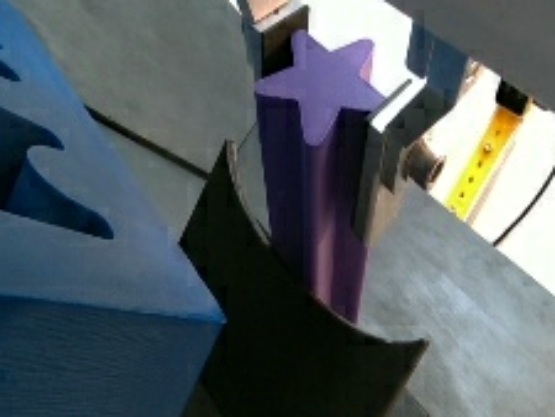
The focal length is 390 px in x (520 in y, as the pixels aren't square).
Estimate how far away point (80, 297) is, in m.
0.075
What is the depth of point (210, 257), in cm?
18.7
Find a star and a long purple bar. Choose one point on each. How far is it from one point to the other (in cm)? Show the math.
Star: at (324, 82), depth ≈ 12.1 cm
Long purple bar: at (312, 114), depth ≈ 11.5 cm
Difference in the image plane ≈ 1.0 cm
Depth difference = 12.1 - 11.5 = 0.6 cm
Straight-line distance = √(difference in the image plane² + depth difference²) = √(1.0² + 0.6²) = 1.2 cm
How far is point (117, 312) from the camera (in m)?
0.082
